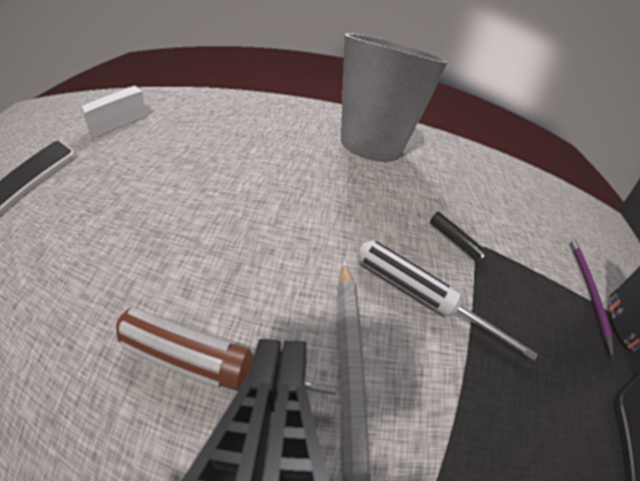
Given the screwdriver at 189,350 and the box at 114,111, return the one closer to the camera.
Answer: the screwdriver
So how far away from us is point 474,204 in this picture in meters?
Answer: around 0.213 meters
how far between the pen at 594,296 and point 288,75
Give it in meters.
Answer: around 2.906 meters
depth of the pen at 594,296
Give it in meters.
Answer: around 0.151 meters
